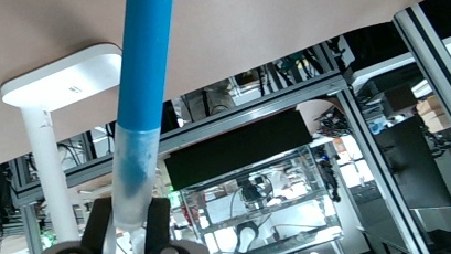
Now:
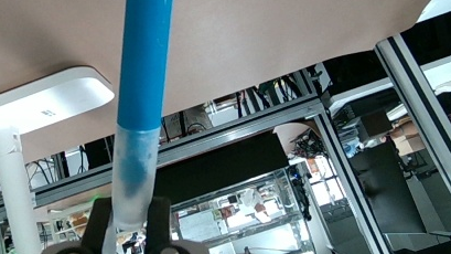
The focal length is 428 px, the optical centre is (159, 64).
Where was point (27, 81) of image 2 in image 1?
[54, 58]
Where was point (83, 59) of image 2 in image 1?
[105, 36]
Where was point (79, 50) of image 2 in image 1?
[102, 27]
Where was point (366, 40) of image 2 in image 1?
[383, 11]
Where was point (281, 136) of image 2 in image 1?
[304, 113]
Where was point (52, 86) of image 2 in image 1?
[77, 63]
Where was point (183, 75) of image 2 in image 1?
[202, 51]
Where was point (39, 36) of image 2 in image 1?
[64, 15]
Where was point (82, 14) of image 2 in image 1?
out of view
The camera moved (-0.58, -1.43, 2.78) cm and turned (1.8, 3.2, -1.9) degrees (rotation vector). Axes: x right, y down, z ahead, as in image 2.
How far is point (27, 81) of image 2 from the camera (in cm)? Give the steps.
Same point in image 1: (54, 58)
Lens distortion: small
Without the rotation = (54, 58) rotated by (-1.8, -3.2, 1.9) degrees = (28, 68)
Disparity in y = 68 - 81 = -13 px
Pixels from centre = 68 - 64 = 4 px
Depth = (focal length * move down - pixels from centre * move ahead) / disparity = (428 * (-1.43) - 4 * 2.78) / (-13) = (-612.04 - 11.12) / (-13) = -623.16 / (-13) = 47.9 cm
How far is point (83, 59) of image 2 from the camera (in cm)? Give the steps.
Same point in image 1: (105, 36)
Lens distortion: small
Without the rotation = (105, 36) rotated by (-1.8, -3.2, 1.9) degrees = (81, 47)
Disparity in y = 47 - 59 = -12 px
Pixels from centre = 47 - 64 = -17 px
Depth = (focal length * move down - pixels from centre * move ahead) / disparity = (428 * (-1.43) - (-17) * 2.78) / (-12) = (-612.04 - (-47.26)) / (-12) = -564.78 / (-12) = 47.1 cm
